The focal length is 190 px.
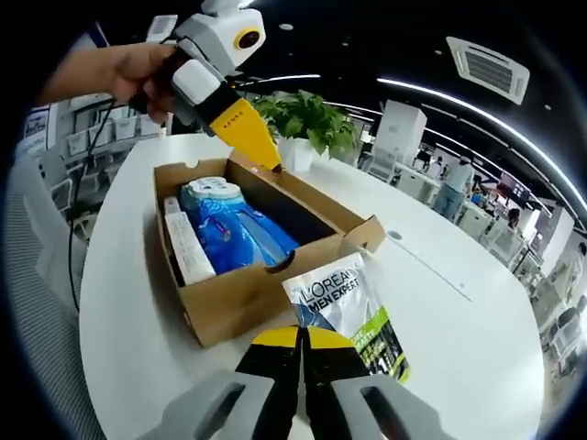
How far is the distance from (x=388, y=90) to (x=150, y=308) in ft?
18.822

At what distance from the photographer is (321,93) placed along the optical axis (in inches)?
195.25

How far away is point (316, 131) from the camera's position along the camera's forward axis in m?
0.569

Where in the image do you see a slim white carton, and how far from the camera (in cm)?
[188,247], 15.8 cm

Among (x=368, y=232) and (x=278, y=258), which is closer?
(x=278, y=258)

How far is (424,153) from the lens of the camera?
441.8 centimetres

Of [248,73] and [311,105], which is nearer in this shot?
[311,105]

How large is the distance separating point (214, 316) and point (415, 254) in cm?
41.5

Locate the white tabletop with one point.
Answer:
(468, 339)

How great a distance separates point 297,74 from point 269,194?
6.023 m

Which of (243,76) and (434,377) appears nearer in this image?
(434,377)

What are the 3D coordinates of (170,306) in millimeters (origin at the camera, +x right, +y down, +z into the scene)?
(-142, 76, 162)

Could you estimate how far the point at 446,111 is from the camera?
314.1 centimetres

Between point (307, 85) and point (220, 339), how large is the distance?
669.0cm

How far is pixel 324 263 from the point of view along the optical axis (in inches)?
7.57

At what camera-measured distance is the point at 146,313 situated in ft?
0.467

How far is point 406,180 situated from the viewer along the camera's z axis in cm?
271.9

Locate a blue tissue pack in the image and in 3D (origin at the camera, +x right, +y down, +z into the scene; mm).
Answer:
[234,229], at (-76, -7, 208)

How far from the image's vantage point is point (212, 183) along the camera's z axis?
0.287m

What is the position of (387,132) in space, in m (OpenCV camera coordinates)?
(2.286, -2.778, 4.316)
